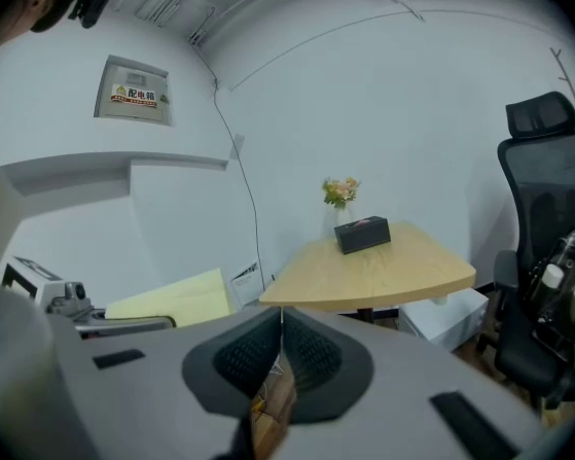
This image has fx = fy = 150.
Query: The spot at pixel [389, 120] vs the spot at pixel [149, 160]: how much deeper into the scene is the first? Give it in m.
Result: Approx. 0.122 metres.
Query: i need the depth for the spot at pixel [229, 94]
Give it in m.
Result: Approx. 1.020 metres.
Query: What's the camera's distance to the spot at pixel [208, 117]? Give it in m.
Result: Approx. 0.931 metres.
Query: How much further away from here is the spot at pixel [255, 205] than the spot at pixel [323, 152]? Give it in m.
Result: Approx. 0.244 metres.
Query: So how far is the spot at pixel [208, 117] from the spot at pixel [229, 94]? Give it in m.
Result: Approx. 0.346 metres.
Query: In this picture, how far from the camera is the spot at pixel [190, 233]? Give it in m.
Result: Approx. 0.750 metres.
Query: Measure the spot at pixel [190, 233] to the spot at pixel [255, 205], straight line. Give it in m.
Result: Approx. 0.527 metres.
